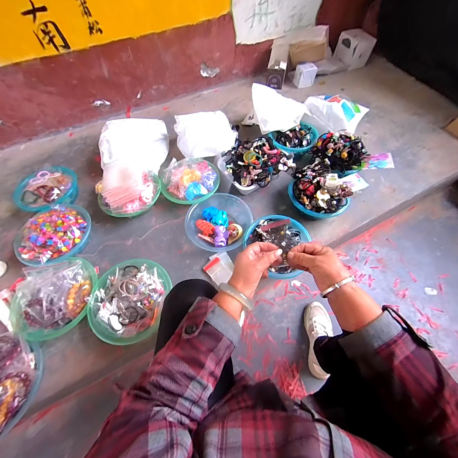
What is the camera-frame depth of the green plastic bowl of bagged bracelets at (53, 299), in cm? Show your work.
Edge pixels: (11, 299), (89, 298)
Actual span parallel to the image plane: about 24.2 cm
Span in the image = sqrt((89 - 11)^2 + (299 - 298)^2) = 78 px
Focal length: about 200 px
Depth = focal length * actual span / span in the image = 200 * 24.2 / 78 = 62.1 cm
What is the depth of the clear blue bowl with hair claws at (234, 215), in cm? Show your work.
Edge pixels: (184, 222), (253, 222)
Actual span parallel to the image plane: about 26.0 cm
Span in the image = 253 - 184 = 69 px
Depth = focal length * actual span / span in the image = 200 * 26.0 / 69 = 75.4 cm
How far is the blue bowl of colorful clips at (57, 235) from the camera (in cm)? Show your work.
Edge pixels: (14, 252), (91, 219)
Actual span parallel to the image plane: about 29.9 cm
Span in the image = sqrt((91 - 14)^2 + (252 - 219)^2) = 84 px
Depth = focal length * actual span / span in the image = 200 * 29.9 / 84 = 71.2 cm
